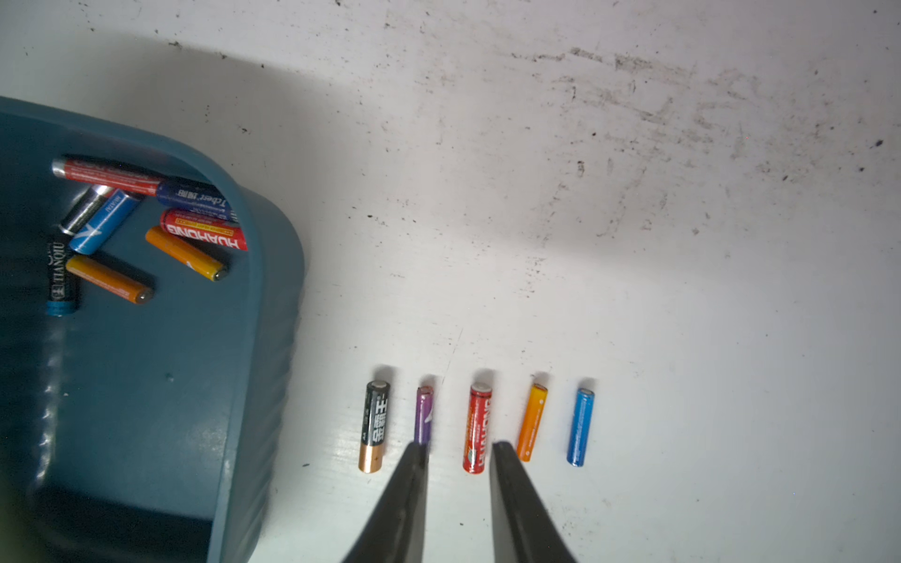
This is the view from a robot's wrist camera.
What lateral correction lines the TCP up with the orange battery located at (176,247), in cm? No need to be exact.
Left 15 cm.

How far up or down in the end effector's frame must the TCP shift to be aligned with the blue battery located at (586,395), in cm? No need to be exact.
Down 5 cm.

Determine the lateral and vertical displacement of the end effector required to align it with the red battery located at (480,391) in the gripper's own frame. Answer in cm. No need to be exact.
Right 2 cm; down 5 cm.

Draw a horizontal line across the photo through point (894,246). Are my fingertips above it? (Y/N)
N.

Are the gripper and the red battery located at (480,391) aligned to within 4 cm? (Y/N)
N.

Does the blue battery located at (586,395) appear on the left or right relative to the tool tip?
Right.

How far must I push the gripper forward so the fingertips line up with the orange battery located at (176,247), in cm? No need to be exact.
10 cm.

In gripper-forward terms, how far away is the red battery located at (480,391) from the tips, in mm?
75 mm.

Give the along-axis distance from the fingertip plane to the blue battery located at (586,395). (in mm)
78 mm.

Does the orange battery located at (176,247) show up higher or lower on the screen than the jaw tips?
Higher.

